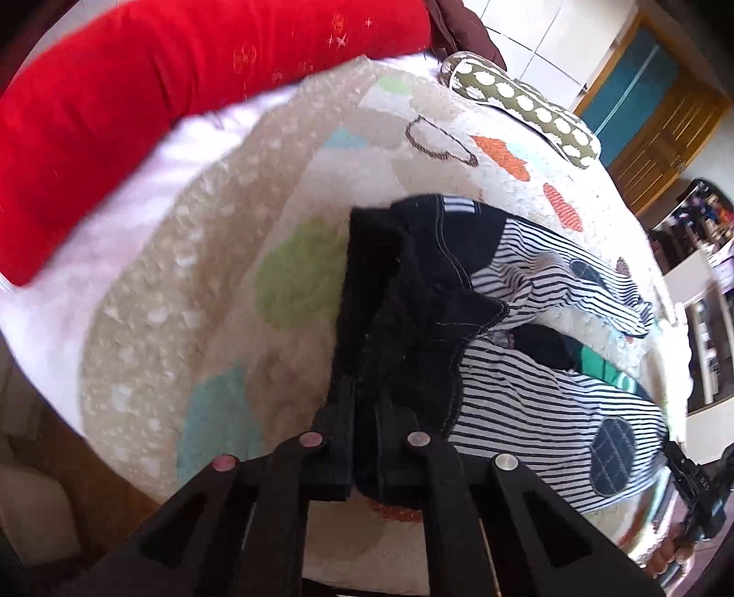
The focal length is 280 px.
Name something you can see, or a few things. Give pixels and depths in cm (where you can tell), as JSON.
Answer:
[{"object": "long red bolster", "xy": [161, 92]}, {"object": "quilted bedspread", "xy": [193, 285], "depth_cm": 15.6}, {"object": "navy-and-white striped pants", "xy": [528, 404], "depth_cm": 17.3}]

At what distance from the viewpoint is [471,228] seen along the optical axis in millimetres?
211

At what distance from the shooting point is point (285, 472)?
0.203ft

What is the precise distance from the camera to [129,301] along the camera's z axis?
5.41 inches

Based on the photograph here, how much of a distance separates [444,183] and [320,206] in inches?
5.52

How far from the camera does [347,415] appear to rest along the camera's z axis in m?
0.090

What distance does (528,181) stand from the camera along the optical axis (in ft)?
1.063

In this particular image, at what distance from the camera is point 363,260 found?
0.605 ft

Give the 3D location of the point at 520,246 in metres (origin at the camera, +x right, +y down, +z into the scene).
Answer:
(0.142, -0.057, 0.224)

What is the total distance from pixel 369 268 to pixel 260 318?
0.074 meters

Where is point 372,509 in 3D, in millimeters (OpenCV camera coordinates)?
(5, 115, 133)

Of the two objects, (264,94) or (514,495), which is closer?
(514,495)

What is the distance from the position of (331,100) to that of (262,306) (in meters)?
0.319

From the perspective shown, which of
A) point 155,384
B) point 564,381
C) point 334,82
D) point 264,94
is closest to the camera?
point 155,384

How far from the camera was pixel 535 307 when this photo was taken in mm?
205

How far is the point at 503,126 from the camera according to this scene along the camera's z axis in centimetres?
40.2

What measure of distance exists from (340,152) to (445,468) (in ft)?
0.880

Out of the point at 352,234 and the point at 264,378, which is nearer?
the point at 264,378
